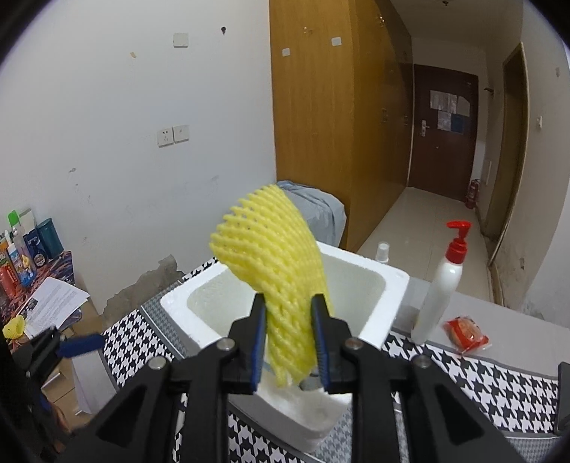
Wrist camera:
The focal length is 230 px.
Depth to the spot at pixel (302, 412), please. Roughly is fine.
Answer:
4 in.
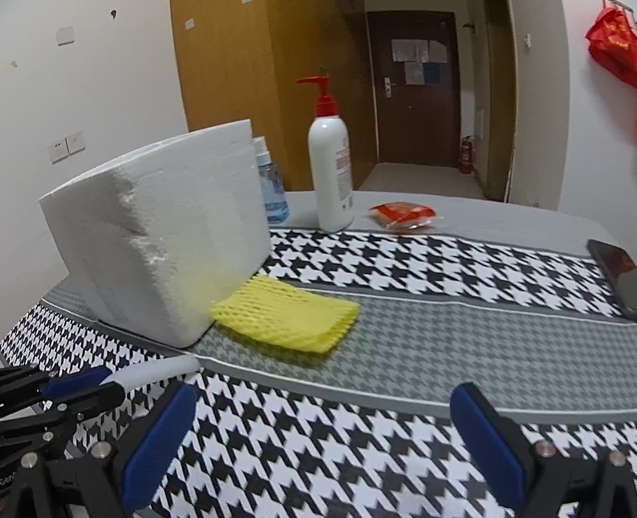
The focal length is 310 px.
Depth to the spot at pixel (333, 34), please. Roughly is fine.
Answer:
72 in.
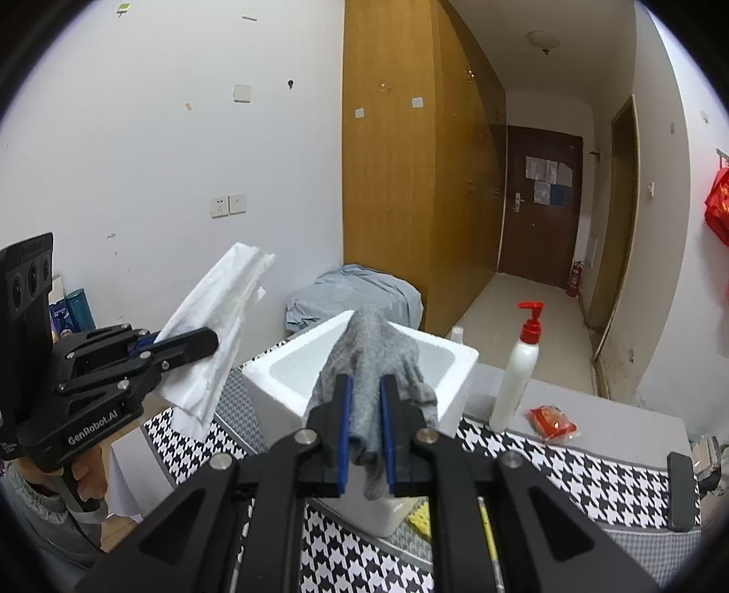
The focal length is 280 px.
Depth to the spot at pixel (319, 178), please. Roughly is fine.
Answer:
54 in.
